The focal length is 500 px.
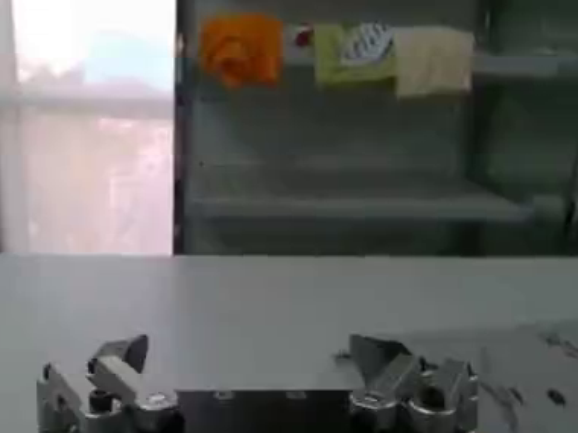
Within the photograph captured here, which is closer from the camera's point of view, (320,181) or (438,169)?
(320,181)

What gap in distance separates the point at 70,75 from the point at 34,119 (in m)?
0.20

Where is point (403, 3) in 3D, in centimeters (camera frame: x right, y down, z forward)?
(34.0, -64.5, 158.1)

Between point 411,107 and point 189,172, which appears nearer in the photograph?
point 189,172

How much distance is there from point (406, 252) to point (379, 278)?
1.11m

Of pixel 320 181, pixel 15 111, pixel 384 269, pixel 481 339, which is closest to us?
pixel 481 339

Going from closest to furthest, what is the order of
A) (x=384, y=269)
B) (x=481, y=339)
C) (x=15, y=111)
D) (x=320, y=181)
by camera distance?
(x=481, y=339), (x=384, y=269), (x=320, y=181), (x=15, y=111)

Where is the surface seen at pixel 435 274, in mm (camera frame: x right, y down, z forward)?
(188, 75, 685)

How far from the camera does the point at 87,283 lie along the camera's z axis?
0.56 meters

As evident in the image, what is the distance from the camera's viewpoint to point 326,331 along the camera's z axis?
1.662 feet

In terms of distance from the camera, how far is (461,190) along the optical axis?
1.50 meters

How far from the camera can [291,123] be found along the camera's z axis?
1.57 metres

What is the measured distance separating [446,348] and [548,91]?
3.588 feet

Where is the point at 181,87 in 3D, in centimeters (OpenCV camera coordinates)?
(-22.5, -27.0, 102.8)

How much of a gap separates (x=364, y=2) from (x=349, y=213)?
70.1 centimetres

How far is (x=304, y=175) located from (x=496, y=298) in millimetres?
947

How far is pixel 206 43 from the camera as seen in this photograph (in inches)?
43.88

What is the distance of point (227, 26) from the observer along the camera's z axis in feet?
3.65

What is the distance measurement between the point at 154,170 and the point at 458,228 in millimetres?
1044

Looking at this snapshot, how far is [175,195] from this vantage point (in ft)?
3.55

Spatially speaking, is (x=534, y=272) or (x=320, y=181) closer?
(x=534, y=272)

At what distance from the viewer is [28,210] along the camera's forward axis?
1715 mm

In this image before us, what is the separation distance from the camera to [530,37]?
144.0 centimetres
